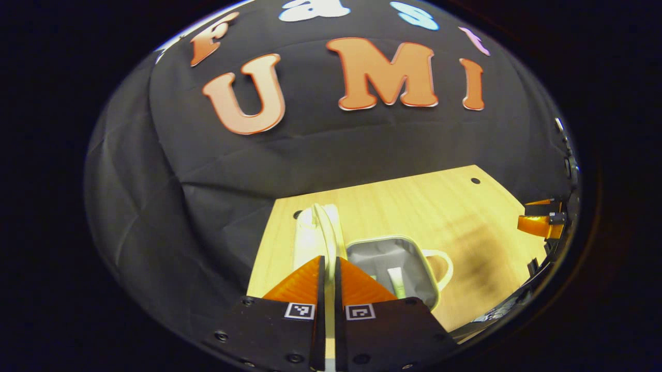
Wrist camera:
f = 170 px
Q: distance between the spot at pixel <230, 167> and the pale green tube at <397, 281>? Measure in inches.
Answer: 30.1 inches
Give the depth of the pale green tube at <397, 281> relative to the camera. Measure in inches.
Answer: 14.5 inches
Could you estimate how far the spot at pixel <225, 297> is from the camera? Measure in inches.
Answer: 24.5 inches
Which is closer to where the photo was taken from, the spot at pixel <210, 195> or the spot at pixel <456, 247>?
Answer: the spot at pixel <456, 247>
how far apart the spot at pixel <210, 195> and the spot at pixel <347, 200>
Measure in inches.
Answer: 26.0 inches
Camera distance of the spot at pixel <347, 200>? Measure in inches.
Answer: 28.1 inches
